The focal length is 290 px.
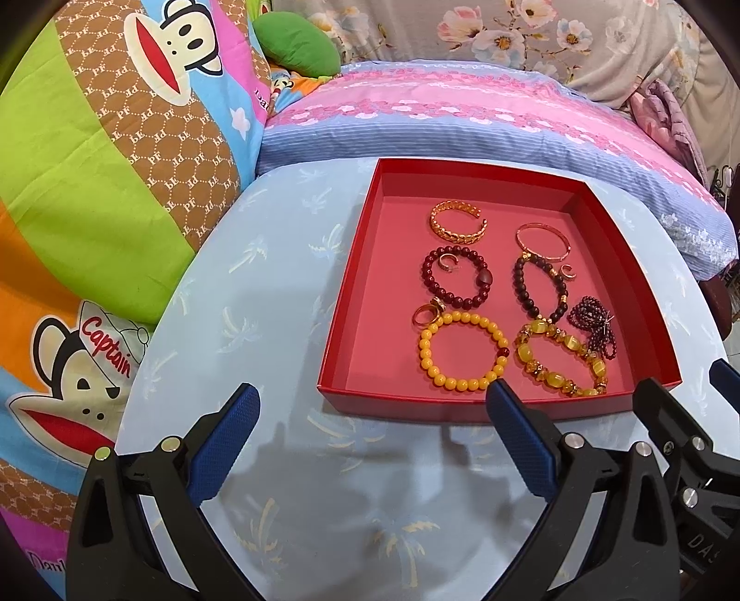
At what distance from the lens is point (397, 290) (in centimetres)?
22.5

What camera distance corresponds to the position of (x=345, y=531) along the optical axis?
0.411ft

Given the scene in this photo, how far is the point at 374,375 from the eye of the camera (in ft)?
0.603

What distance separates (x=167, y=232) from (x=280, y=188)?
0.165m

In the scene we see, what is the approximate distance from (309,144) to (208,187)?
0.197 metres

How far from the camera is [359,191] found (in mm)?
326

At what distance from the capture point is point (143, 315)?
23.8 centimetres

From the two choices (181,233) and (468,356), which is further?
(181,233)

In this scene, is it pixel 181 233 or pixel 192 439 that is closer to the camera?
pixel 192 439

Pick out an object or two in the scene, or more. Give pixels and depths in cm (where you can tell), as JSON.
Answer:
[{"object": "gold cuff", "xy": [458, 221], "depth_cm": 27.2}, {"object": "yellow bead bracelet", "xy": [463, 350]}, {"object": "light blue palm-print cloth", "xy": [259, 296], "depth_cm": 23.8}, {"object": "thin gold bangle", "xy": [544, 241]}, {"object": "dark red bead bracelet", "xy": [456, 278]}, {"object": "red tray", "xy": [352, 296], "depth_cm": 19.1}]

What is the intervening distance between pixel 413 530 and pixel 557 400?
0.109m

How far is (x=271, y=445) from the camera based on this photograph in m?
0.161

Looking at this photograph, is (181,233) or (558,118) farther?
(558,118)

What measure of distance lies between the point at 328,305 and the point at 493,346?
0.427 feet

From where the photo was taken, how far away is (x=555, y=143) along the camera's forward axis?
0.345 metres

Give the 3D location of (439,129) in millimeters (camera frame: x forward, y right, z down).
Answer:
(376, 108, -267)

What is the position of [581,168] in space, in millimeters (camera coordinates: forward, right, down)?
(348, 361, -227)

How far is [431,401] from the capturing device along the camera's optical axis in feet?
0.429
